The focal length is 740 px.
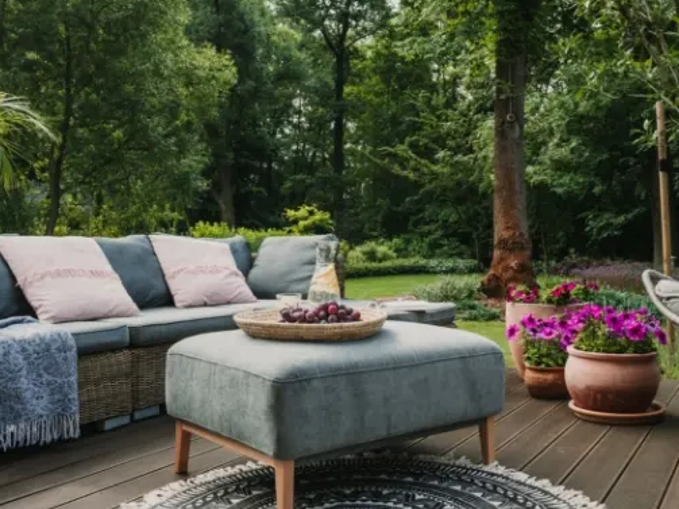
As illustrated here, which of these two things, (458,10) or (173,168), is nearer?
(458,10)

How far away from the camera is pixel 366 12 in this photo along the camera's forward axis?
16756 mm

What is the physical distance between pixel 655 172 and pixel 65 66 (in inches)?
361

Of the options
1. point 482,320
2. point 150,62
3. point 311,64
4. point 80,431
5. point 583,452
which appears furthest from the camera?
point 311,64

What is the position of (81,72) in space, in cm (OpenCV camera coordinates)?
(-384, -273, 1151)

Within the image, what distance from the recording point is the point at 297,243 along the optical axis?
446cm

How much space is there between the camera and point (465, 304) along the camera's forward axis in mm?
7385

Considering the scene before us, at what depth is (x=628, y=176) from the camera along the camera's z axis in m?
11.6

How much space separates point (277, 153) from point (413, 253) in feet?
17.7

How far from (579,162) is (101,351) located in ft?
31.2

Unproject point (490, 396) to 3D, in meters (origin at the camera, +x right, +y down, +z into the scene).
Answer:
(0.52, 0.49, 2.51)

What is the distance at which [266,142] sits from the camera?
60.2ft

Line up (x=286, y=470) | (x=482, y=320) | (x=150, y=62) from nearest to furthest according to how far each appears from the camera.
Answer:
(x=286, y=470) < (x=482, y=320) < (x=150, y=62)

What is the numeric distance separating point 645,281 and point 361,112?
14.8 m

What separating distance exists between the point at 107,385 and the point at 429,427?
1502mm

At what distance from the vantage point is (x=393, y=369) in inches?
89.9

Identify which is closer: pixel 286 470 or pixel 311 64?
pixel 286 470

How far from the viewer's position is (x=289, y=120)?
65.3 ft

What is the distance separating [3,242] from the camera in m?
3.48

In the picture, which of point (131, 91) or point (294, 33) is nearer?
point (131, 91)

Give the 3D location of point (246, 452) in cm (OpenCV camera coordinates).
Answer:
(-27, 59, 221)

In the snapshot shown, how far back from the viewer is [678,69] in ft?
14.4

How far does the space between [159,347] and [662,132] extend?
295cm
